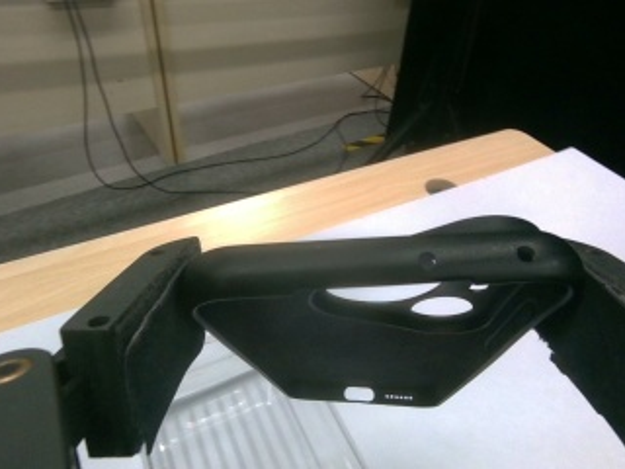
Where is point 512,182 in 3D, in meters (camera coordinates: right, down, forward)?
(0.264, -0.068, 0.547)

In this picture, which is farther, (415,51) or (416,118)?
(416,118)

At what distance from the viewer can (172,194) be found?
1.576 metres

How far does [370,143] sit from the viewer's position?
1.951 meters

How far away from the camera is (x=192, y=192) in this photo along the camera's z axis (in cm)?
159.8

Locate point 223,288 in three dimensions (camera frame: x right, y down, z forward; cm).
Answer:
(-1.7, 1.0, 8.3)

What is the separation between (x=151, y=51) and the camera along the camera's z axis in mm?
1339

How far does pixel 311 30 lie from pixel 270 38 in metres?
0.174

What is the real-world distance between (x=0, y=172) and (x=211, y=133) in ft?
2.570

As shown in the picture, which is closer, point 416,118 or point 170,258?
point 170,258

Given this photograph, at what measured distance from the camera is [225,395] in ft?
1.025

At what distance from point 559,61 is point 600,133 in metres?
0.233

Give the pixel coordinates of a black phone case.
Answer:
(383, 327)

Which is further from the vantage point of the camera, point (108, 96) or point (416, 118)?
point (416, 118)

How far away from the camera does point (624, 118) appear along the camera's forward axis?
100.8cm

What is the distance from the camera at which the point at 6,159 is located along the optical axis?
1.620 m

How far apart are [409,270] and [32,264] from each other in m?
0.442

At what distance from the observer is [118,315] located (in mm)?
68
